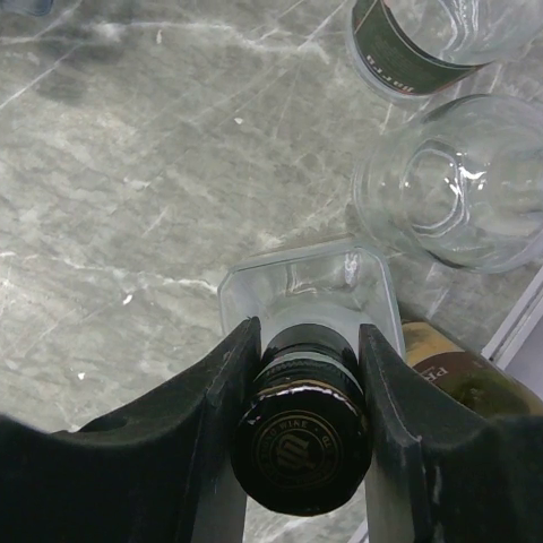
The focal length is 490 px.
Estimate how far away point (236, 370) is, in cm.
10.8
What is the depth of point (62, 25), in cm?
32.9
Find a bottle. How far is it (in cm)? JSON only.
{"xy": [481, 178], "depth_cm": 22.9}
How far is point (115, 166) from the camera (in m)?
0.347
